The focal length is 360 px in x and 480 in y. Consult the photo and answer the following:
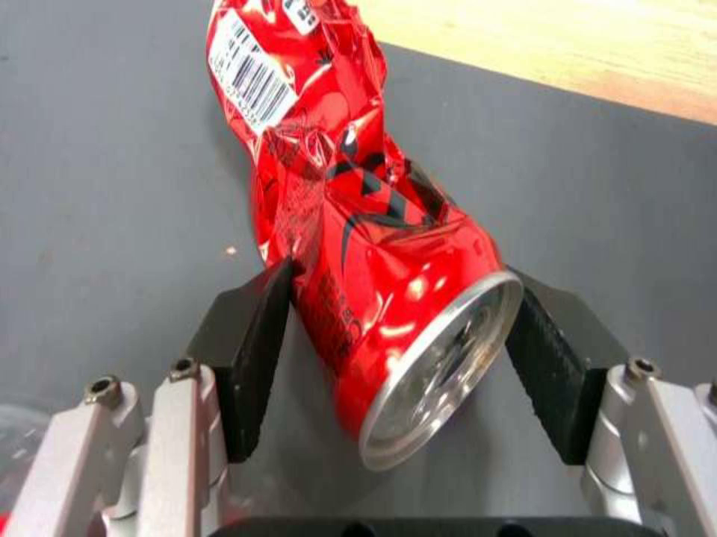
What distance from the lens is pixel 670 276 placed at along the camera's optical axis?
6.15 inches

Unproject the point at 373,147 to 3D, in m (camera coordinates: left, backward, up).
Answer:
(-0.004, -0.116, 0.029)

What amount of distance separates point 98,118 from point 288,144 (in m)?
0.115

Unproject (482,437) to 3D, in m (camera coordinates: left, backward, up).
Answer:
(-0.042, -0.125, -0.044)

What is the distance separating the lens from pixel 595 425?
3.30 inches

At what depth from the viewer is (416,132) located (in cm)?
18.0

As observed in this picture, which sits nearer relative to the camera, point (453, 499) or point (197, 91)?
point (453, 499)

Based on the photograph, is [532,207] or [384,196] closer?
[384,196]

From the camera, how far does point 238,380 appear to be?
0.261 feet

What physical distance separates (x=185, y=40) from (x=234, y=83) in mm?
94

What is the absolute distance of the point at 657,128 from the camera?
193mm

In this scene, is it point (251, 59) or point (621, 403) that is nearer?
point (621, 403)

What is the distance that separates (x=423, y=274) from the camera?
0.274 feet

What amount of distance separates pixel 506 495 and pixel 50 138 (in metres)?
0.219

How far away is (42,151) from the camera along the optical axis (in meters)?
0.161

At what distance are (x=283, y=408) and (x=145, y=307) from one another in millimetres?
61

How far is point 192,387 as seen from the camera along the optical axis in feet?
0.235
